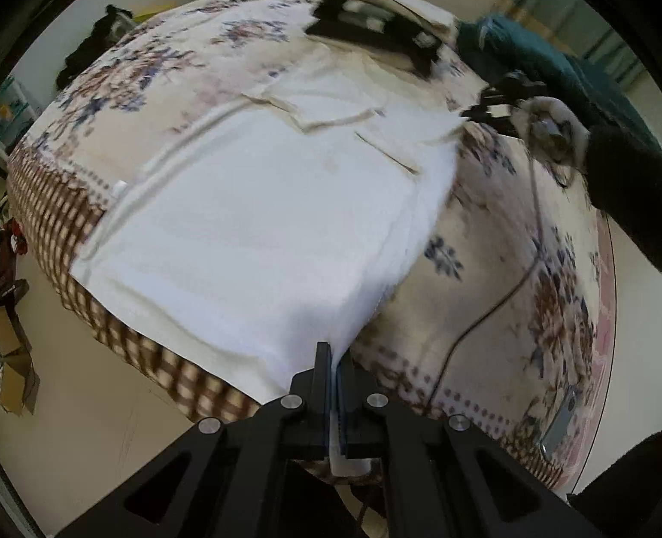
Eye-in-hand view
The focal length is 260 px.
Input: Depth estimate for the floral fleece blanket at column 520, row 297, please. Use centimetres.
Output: 34.7
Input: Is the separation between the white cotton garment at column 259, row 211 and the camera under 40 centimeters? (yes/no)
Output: Yes.
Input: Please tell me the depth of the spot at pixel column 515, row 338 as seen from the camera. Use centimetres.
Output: 32.3
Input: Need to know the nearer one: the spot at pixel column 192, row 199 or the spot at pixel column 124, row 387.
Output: spot at pixel column 192, row 199
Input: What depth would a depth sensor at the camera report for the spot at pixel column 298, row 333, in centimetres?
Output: 25.6
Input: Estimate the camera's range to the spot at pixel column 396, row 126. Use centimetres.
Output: 38.3
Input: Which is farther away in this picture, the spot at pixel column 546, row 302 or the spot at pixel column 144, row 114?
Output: spot at pixel column 546, row 302
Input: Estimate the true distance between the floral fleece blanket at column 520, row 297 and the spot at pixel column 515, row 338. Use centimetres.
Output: 7.0
